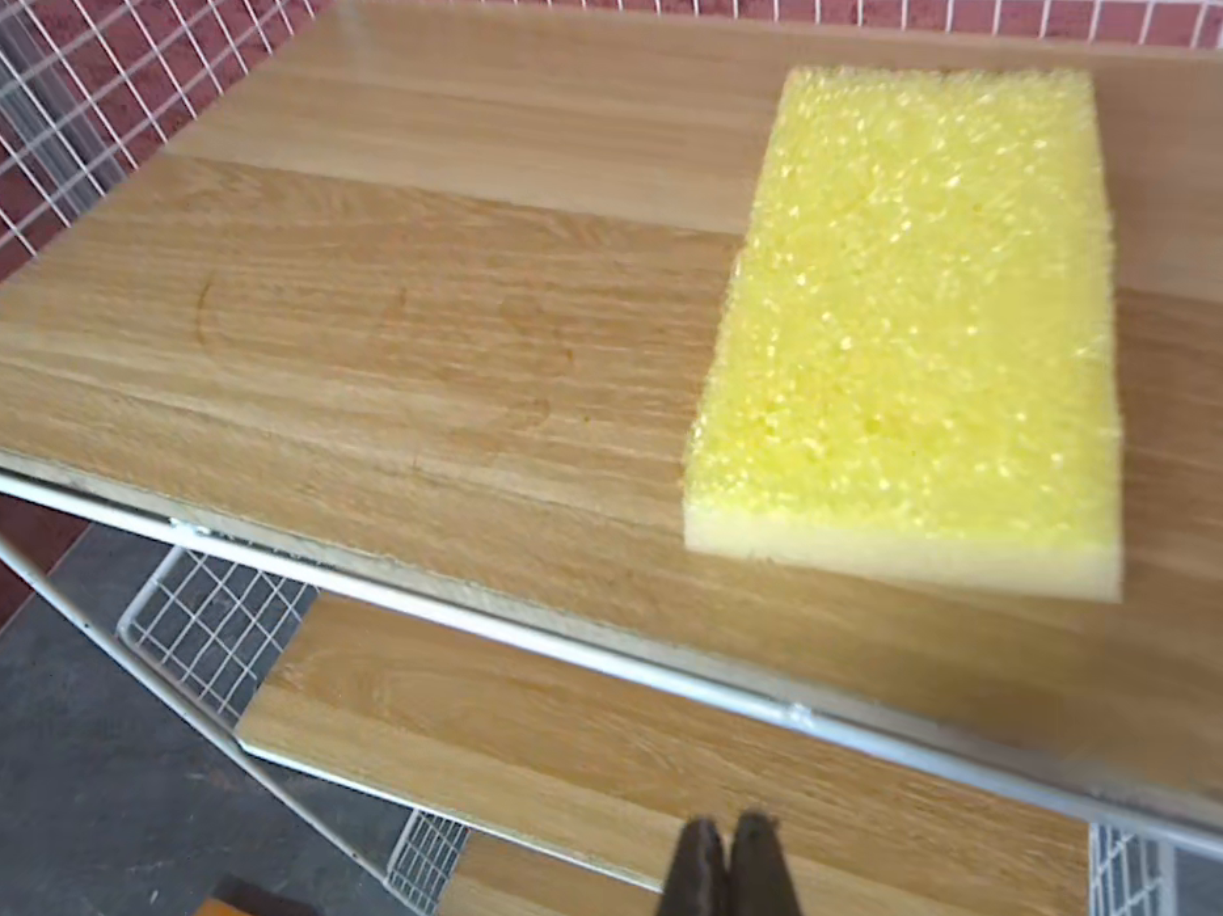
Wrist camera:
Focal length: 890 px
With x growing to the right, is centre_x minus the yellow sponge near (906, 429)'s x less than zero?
yes

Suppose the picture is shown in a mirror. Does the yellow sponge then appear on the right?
no

